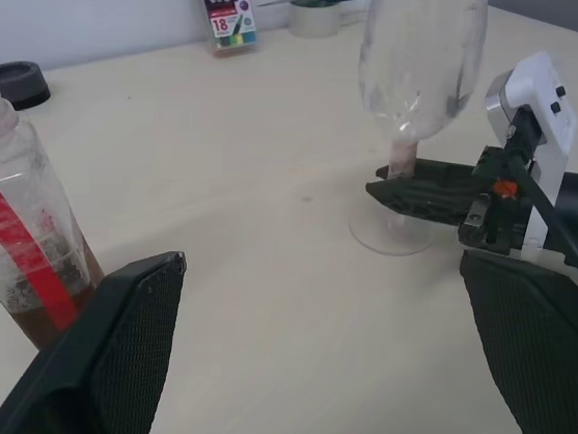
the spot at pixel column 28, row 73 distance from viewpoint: 19.0 inches
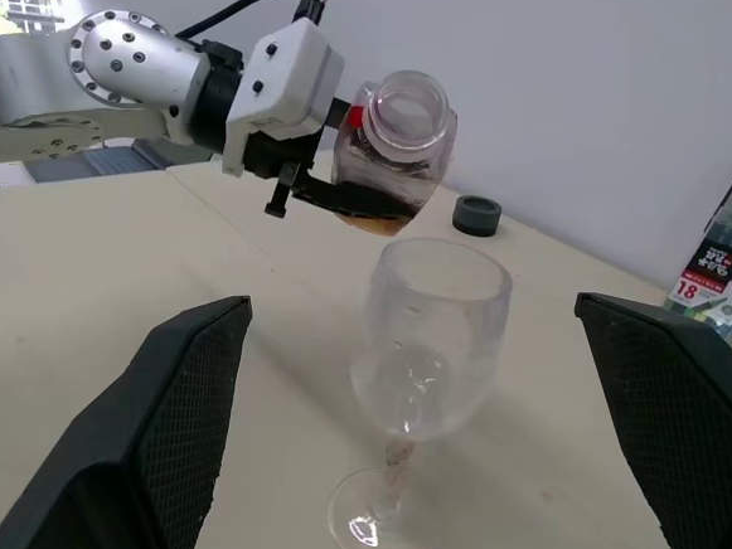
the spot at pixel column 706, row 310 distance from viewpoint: 19.7 inches
